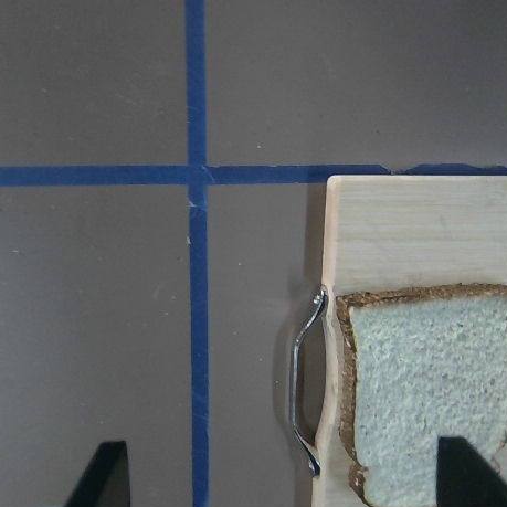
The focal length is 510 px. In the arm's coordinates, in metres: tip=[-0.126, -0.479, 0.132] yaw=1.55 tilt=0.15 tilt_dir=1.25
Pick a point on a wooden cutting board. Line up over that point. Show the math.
Wooden cutting board: at (397, 231)
Going straight down, the gripper lands at: (227, 335)
Error right in the picture ≈ 0.094 m
Error up in the picture ≈ 0.059 m
Picture right, in the arm's axes = (cos(yaw), sin(yaw)) = (cos(1.55), sin(1.55)) = (0.021, 1.000)
Picture up, in the arm's axes = (-sin(yaw), cos(yaw)) = (-1.000, 0.021)
Move = error right · picture right + error up · picture up = 0.094 · (0.021, 1.000) + 0.059 · (-1.000, 0.021) = (-0.057, 0.095) m
Goal = tip + move = (-0.126, -0.479) + (-0.057, 0.095) = (-0.183, -0.384) m
Length of the move = √((-0.057)² + 0.095²) = 0.111 m
Lined up already (within 0.02 m)? 0.111 ≥ 0.02, so no
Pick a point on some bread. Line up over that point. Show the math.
Bread: at (431, 352)
Going straight down, the gripper lands at: (227, 335)
Error right in the picture ≈ 0.113 m
Error up in the picture ≈ -0.011 m
Picture right, in the arm's axes = (cos(yaw), sin(yaw)) = (cos(1.55), sin(1.55)) = (0.021, 1.000)
Picture up, in the arm's axes = (-sin(yaw), cos(yaw)) = (-1.000, 0.021)
Move = error right · picture right + error up · picture up = 0.113 · (0.021, 1.000) + (-0.011) · (-1.000, 0.021) = (0.013, 0.113) m
Goal = tip + move = (-0.126, -0.479) + (0.013, 0.113) = (-0.113, -0.366) m
Length of the move = √(0.013² + 0.113²) = 0.114 m
Lined up already (within 0.02 m)? 0.114 ≥ 0.02, so no
